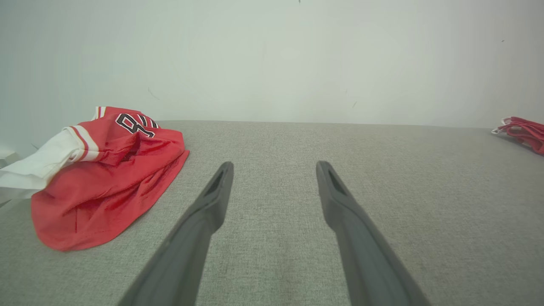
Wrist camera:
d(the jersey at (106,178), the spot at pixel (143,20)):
47.1 centimetres.
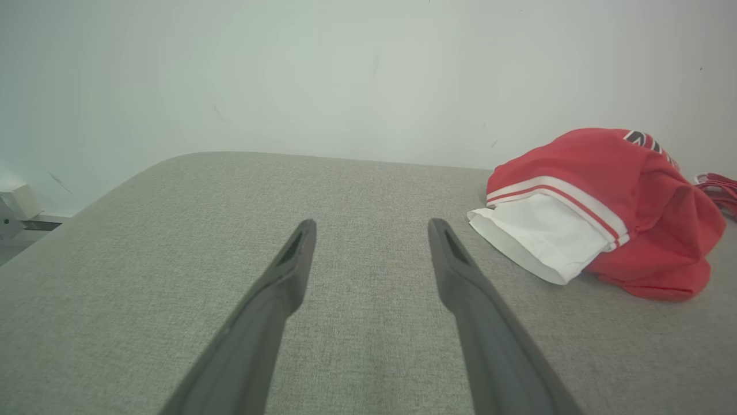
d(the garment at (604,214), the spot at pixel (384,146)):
44.5 centimetres.
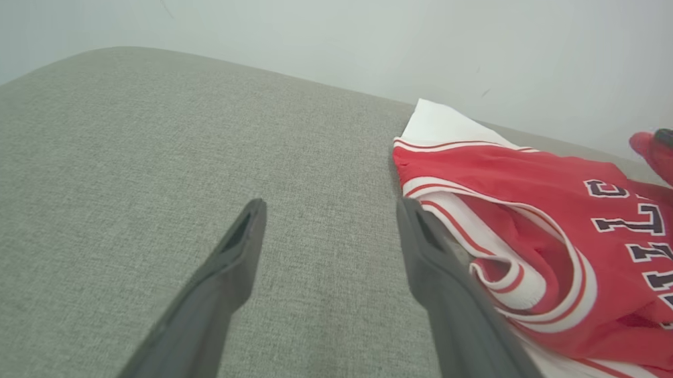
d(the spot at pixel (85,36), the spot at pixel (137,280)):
63.3 centimetres.
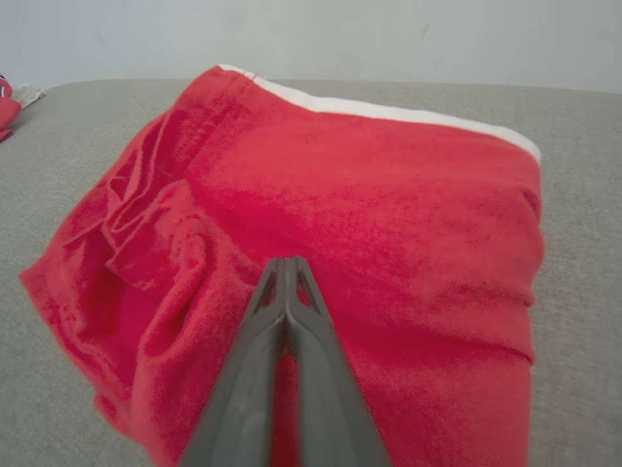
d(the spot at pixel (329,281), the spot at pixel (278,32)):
47.4 centimetres.
